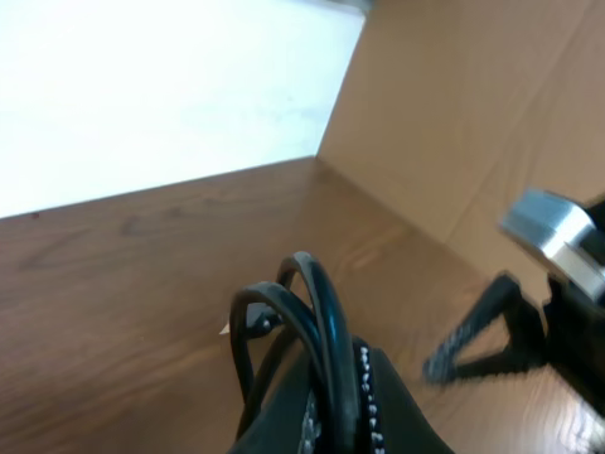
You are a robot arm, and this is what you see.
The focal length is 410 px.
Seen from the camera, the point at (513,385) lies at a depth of 62.2 cm.
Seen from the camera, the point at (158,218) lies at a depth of 70.2 cm.
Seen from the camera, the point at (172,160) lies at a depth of 76.3 cm.
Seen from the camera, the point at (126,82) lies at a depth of 61.8 cm.
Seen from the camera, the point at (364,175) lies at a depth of 101.3 cm.
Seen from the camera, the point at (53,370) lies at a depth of 45.8 cm.
